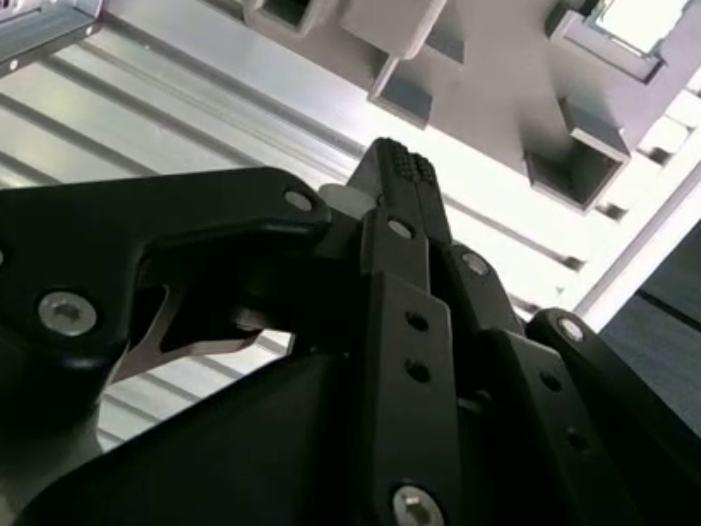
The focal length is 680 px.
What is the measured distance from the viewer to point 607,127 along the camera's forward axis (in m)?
0.345

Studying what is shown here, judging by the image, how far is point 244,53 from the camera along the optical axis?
1.210 ft

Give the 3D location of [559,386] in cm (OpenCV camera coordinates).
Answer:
(2.9, 1.7, 9.5)

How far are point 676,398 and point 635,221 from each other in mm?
1275

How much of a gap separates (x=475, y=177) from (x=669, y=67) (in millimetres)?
113

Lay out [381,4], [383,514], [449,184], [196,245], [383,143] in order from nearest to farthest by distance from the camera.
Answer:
[383,514], [196,245], [383,143], [381,4], [449,184]

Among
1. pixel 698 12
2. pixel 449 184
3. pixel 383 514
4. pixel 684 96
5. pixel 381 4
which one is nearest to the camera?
pixel 383 514

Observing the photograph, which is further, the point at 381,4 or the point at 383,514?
the point at 381,4

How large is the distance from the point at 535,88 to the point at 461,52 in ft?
0.159

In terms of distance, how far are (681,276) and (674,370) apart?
0.234 metres

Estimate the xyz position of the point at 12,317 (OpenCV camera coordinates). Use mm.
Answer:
(-35, 6, 70)

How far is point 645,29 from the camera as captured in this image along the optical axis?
0.313m

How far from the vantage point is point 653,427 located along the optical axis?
102 mm

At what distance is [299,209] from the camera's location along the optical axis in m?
0.111

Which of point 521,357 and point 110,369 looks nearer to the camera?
point 110,369

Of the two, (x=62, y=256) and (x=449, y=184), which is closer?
(x=62, y=256)

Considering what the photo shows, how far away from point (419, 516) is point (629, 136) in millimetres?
333

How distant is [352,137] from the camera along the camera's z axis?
1.264ft

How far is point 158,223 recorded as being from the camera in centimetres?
9.3

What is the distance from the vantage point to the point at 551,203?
38.7 centimetres

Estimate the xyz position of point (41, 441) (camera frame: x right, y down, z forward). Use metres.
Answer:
(-0.033, 0.019, 0.073)

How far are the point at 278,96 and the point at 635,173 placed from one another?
20.3cm

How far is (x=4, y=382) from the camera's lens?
2.78 inches
